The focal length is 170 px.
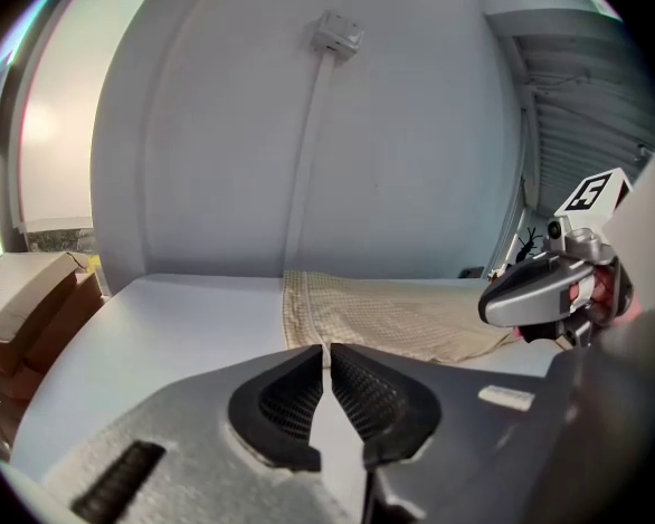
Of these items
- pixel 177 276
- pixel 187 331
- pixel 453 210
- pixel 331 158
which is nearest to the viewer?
pixel 187 331

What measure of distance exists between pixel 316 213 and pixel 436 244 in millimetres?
488

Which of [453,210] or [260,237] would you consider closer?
[260,237]

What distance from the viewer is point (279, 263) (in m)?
0.335

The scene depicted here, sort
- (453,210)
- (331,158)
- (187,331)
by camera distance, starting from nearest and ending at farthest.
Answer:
(187,331)
(331,158)
(453,210)

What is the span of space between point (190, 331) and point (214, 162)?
0.245 metres

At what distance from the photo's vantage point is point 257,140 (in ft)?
0.749

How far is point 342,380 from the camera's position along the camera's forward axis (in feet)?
0.293

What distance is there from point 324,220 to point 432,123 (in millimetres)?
435

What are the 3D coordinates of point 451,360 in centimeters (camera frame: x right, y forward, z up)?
(16.9, 18.1, -13.3)

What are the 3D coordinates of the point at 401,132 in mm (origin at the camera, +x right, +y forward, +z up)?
(182, 334, 314)

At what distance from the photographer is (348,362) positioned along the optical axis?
0.084 m

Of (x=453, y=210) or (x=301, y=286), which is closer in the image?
(x=301, y=286)

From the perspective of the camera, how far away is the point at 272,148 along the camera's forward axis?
244 millimetres

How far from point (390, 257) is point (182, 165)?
0.519 meters

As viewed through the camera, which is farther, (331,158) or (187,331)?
(331,158)

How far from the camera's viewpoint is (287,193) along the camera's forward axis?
0.949ft

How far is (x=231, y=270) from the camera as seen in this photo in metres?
0.294

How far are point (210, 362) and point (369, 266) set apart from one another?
40.6cm

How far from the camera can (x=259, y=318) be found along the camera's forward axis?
7.92 inches

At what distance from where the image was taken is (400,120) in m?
0.320

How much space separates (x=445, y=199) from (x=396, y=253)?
0.280 m

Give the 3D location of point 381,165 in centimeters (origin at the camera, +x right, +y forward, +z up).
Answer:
(12.5, 35.0, 22.0)
